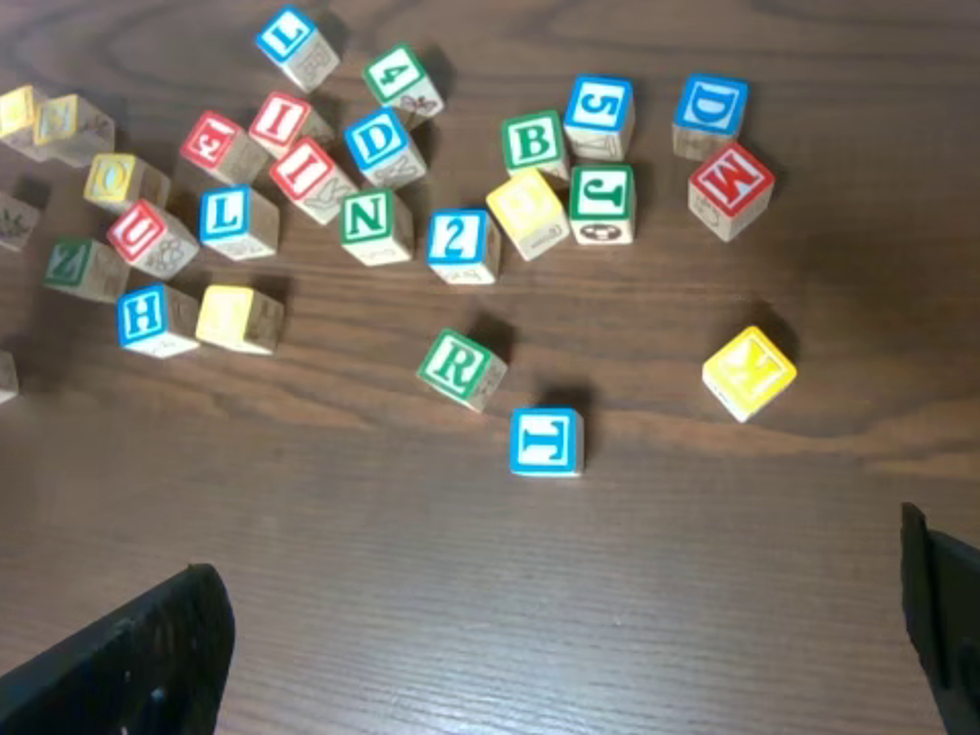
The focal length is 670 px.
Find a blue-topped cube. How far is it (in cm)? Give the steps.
Pixel: (544, 429)
Endpoints: (511, 442), (582, 442)
Size in pixels = 582 - 511 = 71 px
Real size ≈ 3.3 cm
Distance = focal length · real size / size in pixels = 670 · 3.3 / 71 = 31.1 cm
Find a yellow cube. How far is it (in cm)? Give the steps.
Pixel: (239, 323)
Endpoints: (234, 350), (247, 289)
Size in pixels = √((247 - 234)² + (350 - 289)²) = 62 px
Real size ≈ 3.4 cm
Distance = focal length · real size / size in pixels = 670 · 3.4 / 62 = 36.7 cm
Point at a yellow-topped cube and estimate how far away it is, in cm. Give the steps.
Pixel: (525, 205)
Endpoints: (509, 181), (552, 246)
Size in pixels = √((552 - 509)² + (246 - 181)²) = 78 px
Real size ≈ 4.0 cm
Distance = focal length · real size / size in pixels = 670 · 4.0 / 78 = 34.4 cm
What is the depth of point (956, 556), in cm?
8.4
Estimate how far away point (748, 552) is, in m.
0.309
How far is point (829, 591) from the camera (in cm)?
29.9
